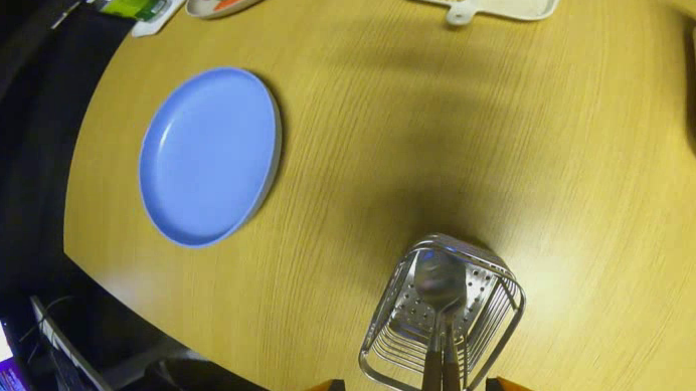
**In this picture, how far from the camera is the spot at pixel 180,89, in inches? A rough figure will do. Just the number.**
13

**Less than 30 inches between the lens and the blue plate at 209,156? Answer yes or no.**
yes

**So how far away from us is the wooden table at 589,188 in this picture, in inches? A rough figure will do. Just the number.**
9

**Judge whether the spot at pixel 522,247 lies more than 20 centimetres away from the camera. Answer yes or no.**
yes

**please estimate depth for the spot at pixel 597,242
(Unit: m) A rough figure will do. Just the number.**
0.21

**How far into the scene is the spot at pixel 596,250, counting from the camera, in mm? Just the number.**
214

